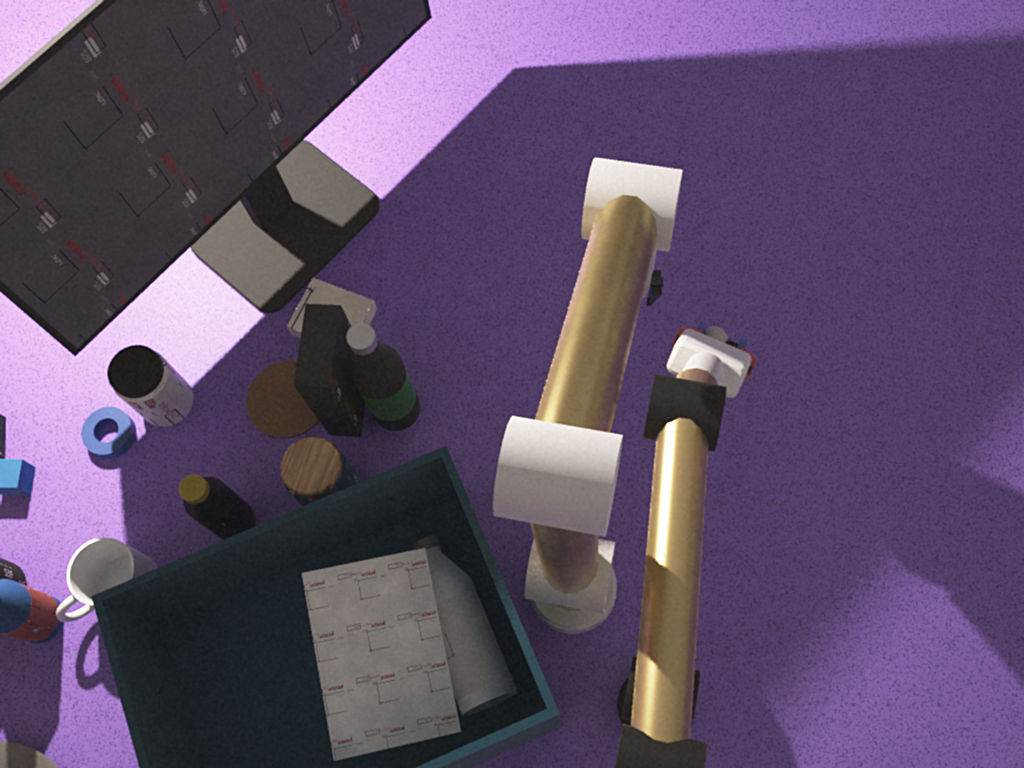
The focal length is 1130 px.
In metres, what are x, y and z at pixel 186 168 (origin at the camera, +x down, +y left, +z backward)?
(-0.241, 0.364, -1.264)

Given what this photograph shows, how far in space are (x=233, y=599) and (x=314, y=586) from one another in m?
0.156

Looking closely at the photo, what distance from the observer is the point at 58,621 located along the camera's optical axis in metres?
1.328

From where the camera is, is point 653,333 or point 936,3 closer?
point 653,333

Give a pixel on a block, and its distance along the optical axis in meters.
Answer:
[16, 477], 1.370 meters

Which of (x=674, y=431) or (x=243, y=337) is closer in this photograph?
(x=674, y=431)

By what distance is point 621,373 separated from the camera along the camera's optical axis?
909 mm

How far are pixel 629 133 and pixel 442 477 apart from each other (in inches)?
22.12

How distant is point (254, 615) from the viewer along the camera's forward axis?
1.325 metres

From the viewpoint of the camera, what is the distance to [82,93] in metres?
1.073

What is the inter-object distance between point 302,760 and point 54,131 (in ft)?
2.349

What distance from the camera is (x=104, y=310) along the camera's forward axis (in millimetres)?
1311

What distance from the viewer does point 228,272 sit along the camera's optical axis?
1478mm

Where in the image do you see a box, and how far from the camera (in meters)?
[329,371], 1.233 meters

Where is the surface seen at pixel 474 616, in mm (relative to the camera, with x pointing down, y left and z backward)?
(257, 41, -1249)

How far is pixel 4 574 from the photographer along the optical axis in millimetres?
1305

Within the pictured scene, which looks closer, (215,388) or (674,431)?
(674,431)

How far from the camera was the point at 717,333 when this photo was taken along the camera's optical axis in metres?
1.286

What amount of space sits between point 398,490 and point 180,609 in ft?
0.992
